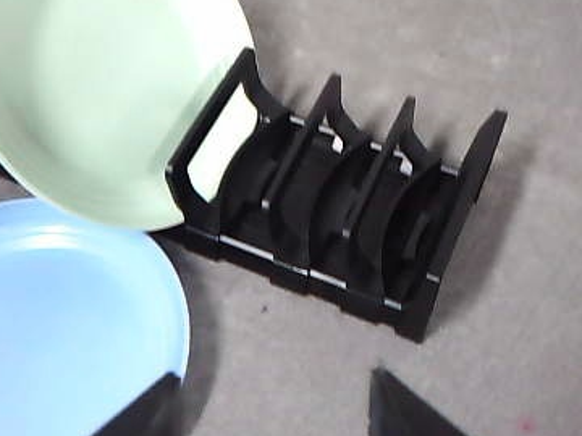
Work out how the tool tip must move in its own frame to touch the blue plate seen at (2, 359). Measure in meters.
Left by 0.155 meters, then down by 0.154 meters, then forward by 0.259 meters

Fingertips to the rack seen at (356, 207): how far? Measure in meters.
Around 0.264 meters

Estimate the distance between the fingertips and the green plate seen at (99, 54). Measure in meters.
Around 0.369 meters

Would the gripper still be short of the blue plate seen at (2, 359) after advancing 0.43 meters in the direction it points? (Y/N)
N

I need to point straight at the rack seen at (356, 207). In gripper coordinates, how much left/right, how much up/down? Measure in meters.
Right by 0.044 meters, then down by 0.059 meters

